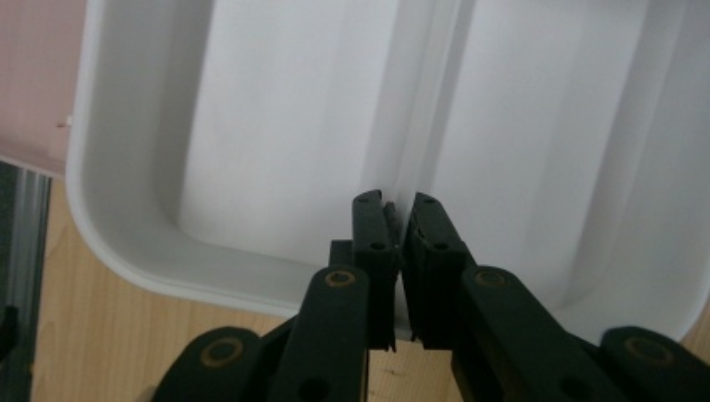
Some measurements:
Query: Under 60 cm from the camera, the spot at pixel (439,354)?
a. No
b. Yes
Result: b. Yes
Query: depth of the spot at pixel (46,228) relative to the spot at pixel (442,258), how much more
a. 23 cm
b. 8 cm
c. 13 cm
d. 39 cm
Result: a. 23 cm
Query: In three-dimensional space, how far apart are the spot at pixel (439,354) and the spot at pixel (77,337)?
a. 57 cm
b. 107 cm
c. 30 cm
Result: c. 30 cm
Query: Tell me how far into the scene the spot at pixel (61,114) sits, measured from the camera.
a. 54 cm
b. 27 cm
Result: b. 27 cm
Query: Depth of the spot at pixel (77,337) from the viewer?
a. 56 cm
b. 31 cm
Result: b. 31 cm
Query: The spot at pixel (52,312) is how far from the camera?
a. 100 cm
b. 56 cm
c. 31 cm
d. 17 cm
Result: c. 31 cm
